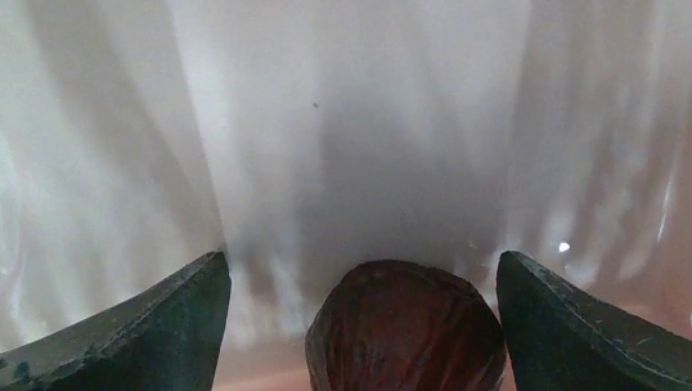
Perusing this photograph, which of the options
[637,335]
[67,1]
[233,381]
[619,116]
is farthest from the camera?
[233,381]

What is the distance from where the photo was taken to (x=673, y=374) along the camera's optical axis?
0.07 meters

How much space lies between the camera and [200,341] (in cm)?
12.2

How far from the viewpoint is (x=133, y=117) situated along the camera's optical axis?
12.5 cm

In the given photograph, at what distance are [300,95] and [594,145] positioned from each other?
0.242 ft

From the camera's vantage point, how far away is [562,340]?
0.324 ft

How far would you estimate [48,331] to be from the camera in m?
0.16

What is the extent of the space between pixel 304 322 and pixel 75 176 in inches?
2.94

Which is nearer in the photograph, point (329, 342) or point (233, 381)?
point (329, 342)

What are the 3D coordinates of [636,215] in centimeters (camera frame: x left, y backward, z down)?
(-8.0, -14.9, 0.6)

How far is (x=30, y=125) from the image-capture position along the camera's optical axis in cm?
12.5

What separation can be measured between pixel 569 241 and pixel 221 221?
9.5 cm

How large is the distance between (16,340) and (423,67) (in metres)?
0.14

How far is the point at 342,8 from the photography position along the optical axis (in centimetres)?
11.4

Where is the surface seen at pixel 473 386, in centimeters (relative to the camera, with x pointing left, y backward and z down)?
(-3.0, -12.9, 4.5)

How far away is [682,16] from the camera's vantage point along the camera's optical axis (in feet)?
0.39

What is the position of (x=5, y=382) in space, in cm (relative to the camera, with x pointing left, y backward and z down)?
(3.8, -6.3, 2.1)

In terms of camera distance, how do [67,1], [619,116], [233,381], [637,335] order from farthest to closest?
[233,381], [619,116], [67,1], [637,335]

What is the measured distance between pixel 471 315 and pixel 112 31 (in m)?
0.10

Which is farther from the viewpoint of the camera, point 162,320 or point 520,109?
point 520,109

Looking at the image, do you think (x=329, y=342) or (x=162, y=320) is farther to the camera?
(x=329, y=342)

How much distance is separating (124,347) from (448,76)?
85 millimetres

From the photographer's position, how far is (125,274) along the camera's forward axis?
15.2cm
